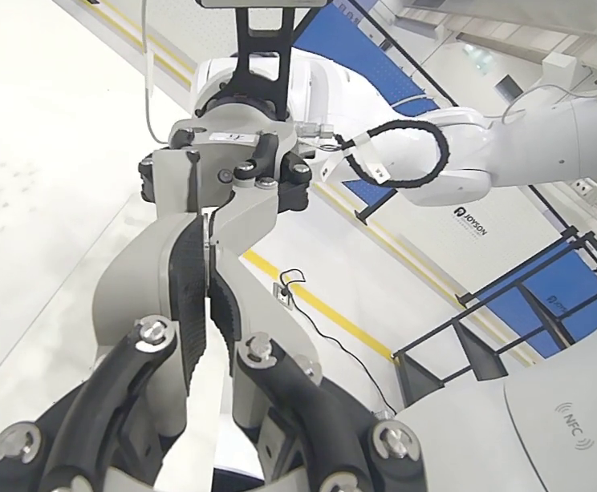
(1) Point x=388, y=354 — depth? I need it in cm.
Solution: 250.3 centimetres, roughly.
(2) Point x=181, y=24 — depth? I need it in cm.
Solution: 291.5 centimetres, roughly.
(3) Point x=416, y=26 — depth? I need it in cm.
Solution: 658.5 centimetres, roughly.
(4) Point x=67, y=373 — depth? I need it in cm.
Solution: 24.3 centimetres, roughly.
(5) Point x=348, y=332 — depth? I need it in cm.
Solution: 236.0 centimetres, roughly.
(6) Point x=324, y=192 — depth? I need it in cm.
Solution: 381.4 centimetres, roughly.
